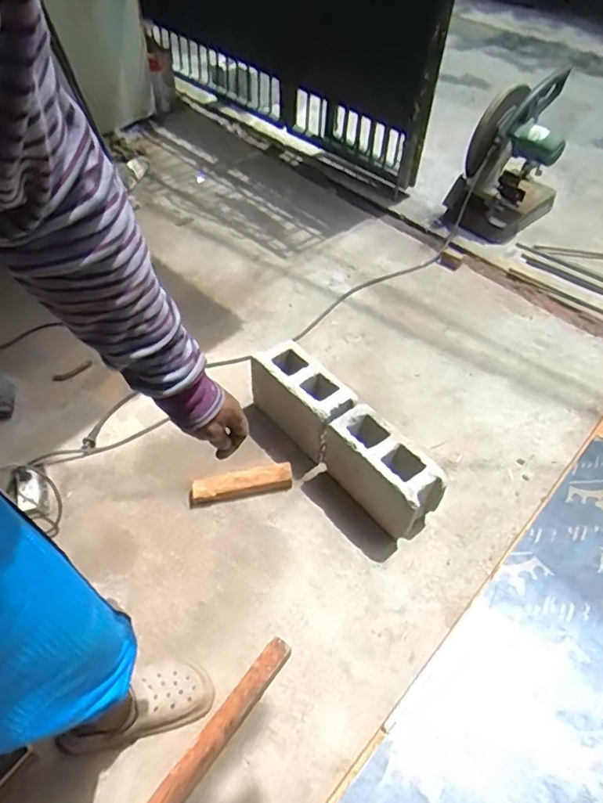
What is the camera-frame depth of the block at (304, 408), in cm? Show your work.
Opposite edges: (252, 358), (329, 424)
True size across the line of sight ≈ 26.0 cm
Size in pixels = √((329 - 252)² + (424 - 358)²) = 101 px
Focal length ≈ 560 px
Depth = focal length × true size / size in pixels = 560 × 26.0 / 101 = 144.2 cm
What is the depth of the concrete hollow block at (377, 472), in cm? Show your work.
Opposite edges: (329, 423), (432, 512)
True size across the line of sight ≈ 32.0 cm
Size in pixels = √((432 - 329)² + (512 - 423)²) = 136 px
Depth = focal length × true size / size in pixels = 560 × 32.0 / 136 = 131.8 cm
